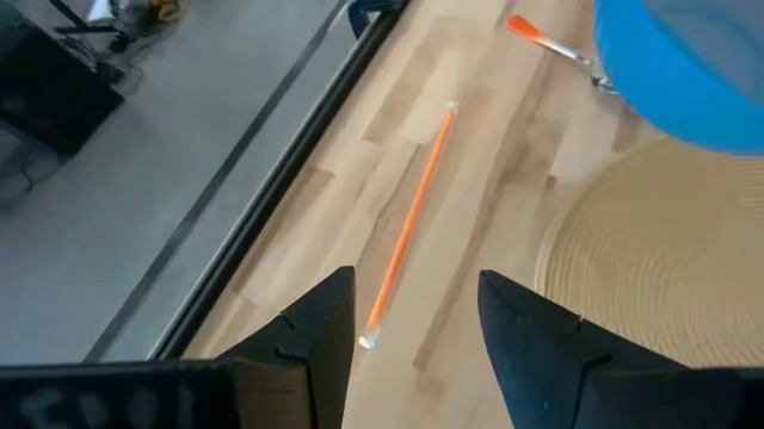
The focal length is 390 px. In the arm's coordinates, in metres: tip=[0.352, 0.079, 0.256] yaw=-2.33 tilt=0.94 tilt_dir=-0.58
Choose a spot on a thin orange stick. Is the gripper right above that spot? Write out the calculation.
Thin orange stick: at (367, 340)
Where the gripper would land: (474, 400)
Gap right in the image ≈ -0.091 m
Gap up in the image ≈ 0.055 m
Image right, in the arm's axes = (cos(yaw), sin(yaw)) = (cos(-2.33), sin(-2.33)) = (-0.688, -0.725)
Image up, in the arm's axes = (-sin(yaw), cos(yaw)) = (0.725, -0.688)
Move = gap right * image right + gap up * image up = -0.091 * (-0.688, -0.725) + 0.055 * (0.725, -0.688) = (0.102, 0.028) m
Target = tip + move = (0.352, 0.079) + (0.102, 0.028) = (0.454, 0.107) m
Distance to move = sqrt(0.102^2 + 0.028^2) = 0.106 m
Lined up (within 0.02 m)? 0.106 >= 0.02, so no
